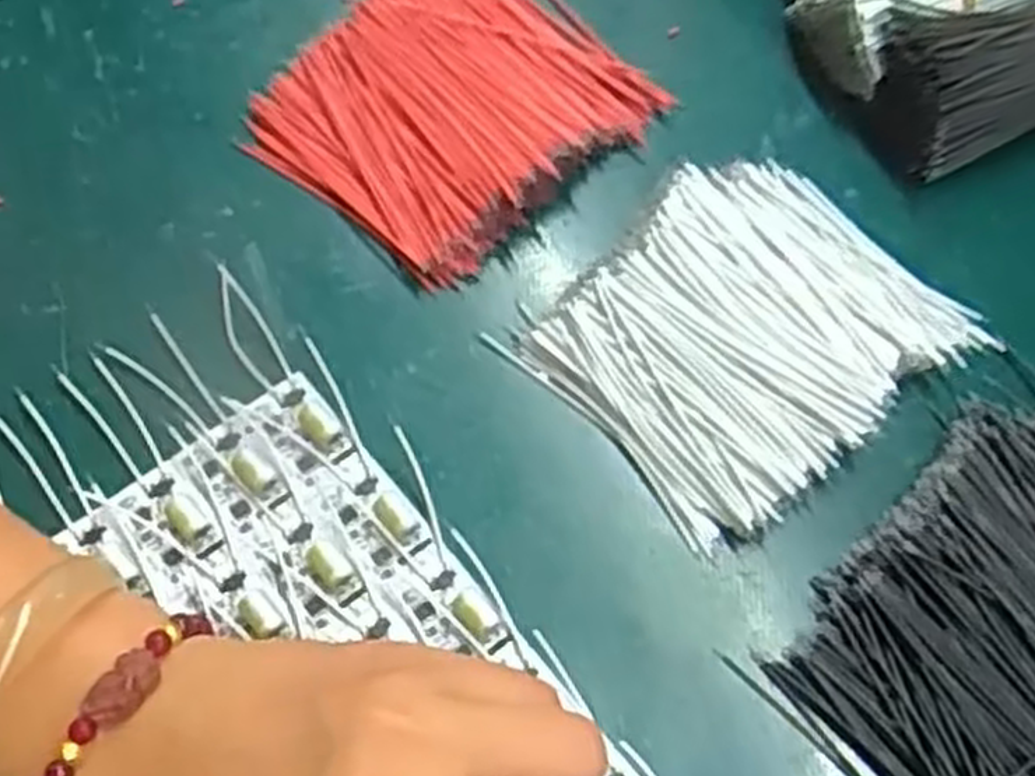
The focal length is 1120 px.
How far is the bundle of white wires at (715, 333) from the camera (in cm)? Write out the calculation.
Endpoints: (694, 551), (970, 309)
Physical size ≈ 10.6 cm
Size in pixels = √((970 − 694)² + (551 − 309)²) = 367 px
Distance from the camera = focal length × physical size / size in pixels = 1120 × 10.6 / 367 = 32.3 cm
